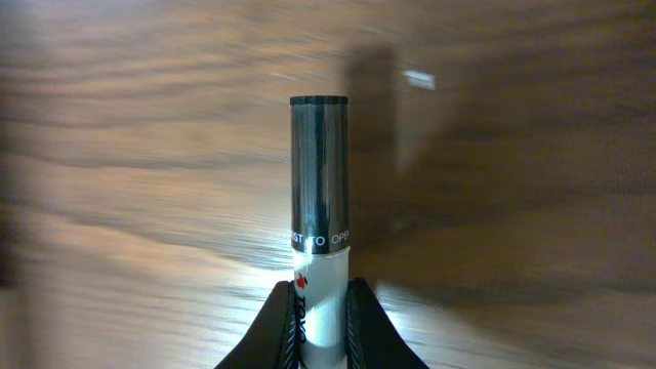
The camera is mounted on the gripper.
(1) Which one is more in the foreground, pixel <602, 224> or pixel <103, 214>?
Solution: Pixel <602, 224> is closest.
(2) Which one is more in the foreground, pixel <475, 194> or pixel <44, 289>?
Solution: Pixel <475, 194> is closest.
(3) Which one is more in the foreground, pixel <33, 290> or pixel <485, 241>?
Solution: Pixel <485, 241> is closest.
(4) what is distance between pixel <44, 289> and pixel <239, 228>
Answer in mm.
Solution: Estimated: 122 millimeters.
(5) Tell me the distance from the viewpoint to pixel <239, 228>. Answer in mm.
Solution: Depth: 121 millimeters.
